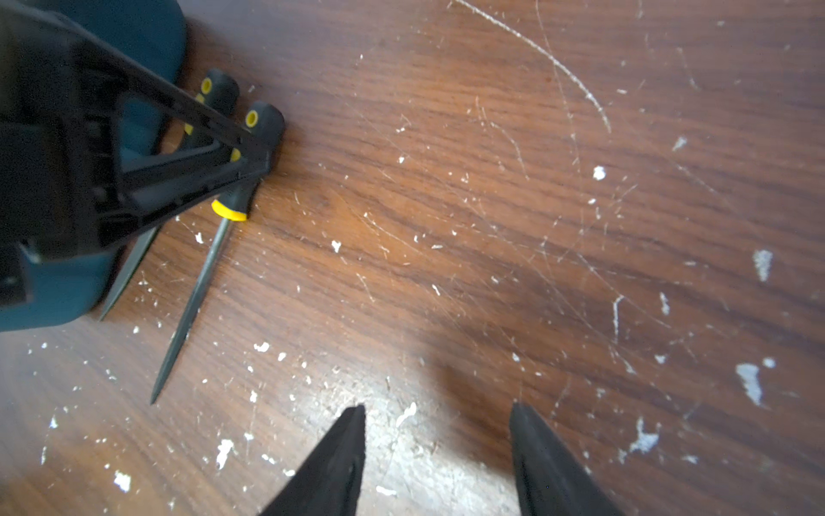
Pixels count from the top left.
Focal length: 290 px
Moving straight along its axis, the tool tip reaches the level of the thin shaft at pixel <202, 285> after 3in.
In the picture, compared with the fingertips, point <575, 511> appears lower.
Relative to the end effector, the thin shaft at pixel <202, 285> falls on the left.
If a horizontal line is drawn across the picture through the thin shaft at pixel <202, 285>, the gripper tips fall below it.
